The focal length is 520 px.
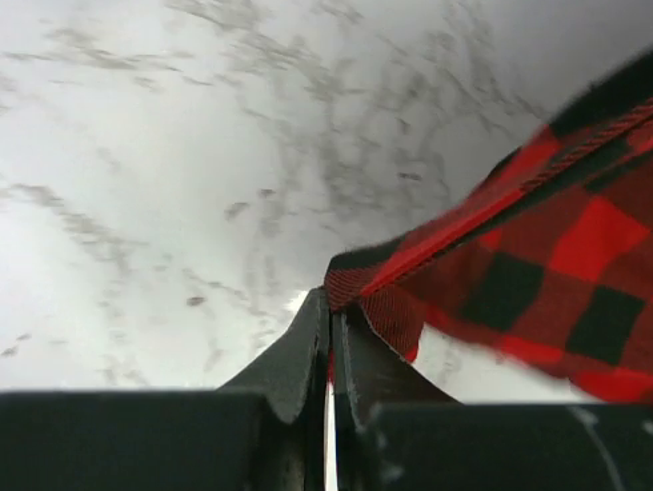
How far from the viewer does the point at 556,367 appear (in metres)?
0.305

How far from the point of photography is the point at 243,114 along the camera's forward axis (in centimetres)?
31.8

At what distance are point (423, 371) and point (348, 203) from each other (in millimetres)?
111

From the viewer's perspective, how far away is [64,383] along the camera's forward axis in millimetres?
333

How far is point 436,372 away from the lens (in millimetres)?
316

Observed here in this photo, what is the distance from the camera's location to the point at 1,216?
1.087 feet

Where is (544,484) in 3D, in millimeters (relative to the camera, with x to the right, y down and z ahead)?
(13, 14, 30)

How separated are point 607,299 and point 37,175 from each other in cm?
35.3

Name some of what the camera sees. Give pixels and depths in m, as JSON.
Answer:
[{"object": "white marbled table", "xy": [172, 111], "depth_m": 0.321}]

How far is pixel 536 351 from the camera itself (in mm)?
304

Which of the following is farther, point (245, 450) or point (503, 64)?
point (503, 64)

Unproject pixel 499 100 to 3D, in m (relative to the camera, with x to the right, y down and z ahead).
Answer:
(0.103, -0.086, 0.307)

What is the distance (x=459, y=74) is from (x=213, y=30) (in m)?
0.151

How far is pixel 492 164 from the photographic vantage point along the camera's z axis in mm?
309

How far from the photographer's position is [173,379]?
12.90 inches

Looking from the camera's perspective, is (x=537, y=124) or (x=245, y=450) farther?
(x=537, y=124)

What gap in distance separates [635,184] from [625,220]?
0.020 meters

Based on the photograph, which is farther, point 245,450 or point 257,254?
point 257,254
